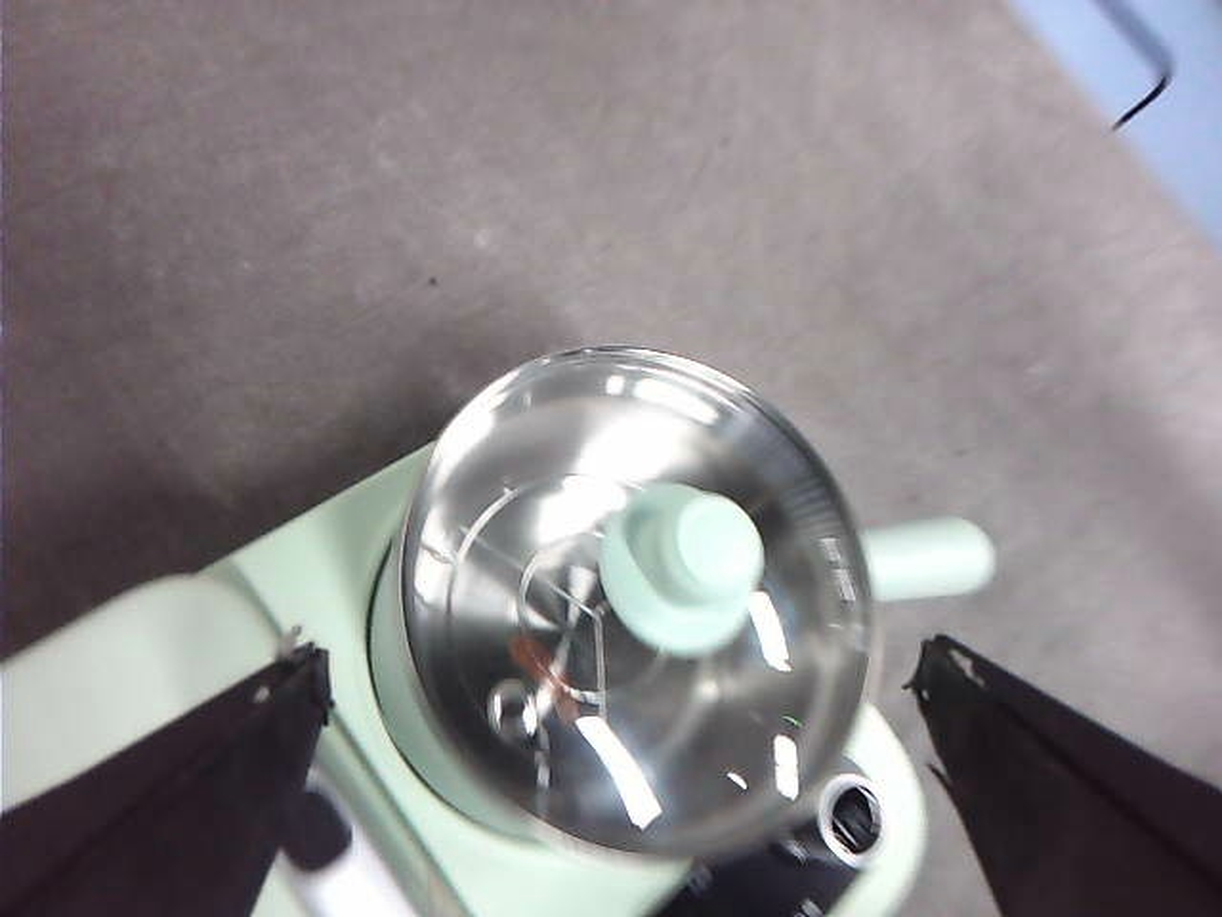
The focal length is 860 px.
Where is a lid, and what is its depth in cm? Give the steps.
Pixel: (638, 600)
Edges: (636, 350), (636, 851)
Size in pixels = 851 - 350 = 501 px
Physical size: about 15.5 cm
Distance = focal length * physical size / size in pixels = 860 * 15.5 / 501 = 26.6 cm
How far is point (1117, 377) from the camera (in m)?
0.610
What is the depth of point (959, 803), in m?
0.110
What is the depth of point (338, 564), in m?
0.320
